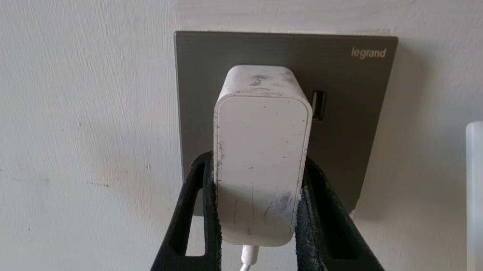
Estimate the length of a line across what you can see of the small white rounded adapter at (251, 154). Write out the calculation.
True span ≈ 3.1 cm
Endpoints: (213, 153), (305, 157)
Span in pixels = sqrt((305 - 213)^2 + (157 - 153)^2) = 92 px
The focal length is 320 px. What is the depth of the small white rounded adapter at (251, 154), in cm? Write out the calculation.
Depth = focal length * true span / span in pixels = 320 * 3.1 / 92 = 10.8 cm
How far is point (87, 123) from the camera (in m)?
0.17
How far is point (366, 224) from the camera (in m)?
0.17
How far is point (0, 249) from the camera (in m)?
0.22
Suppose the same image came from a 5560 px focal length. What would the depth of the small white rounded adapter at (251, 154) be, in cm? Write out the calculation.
Depth = focal length * true span / span in pixels = 5560 * 3.1 / 92 = 187.3 cm
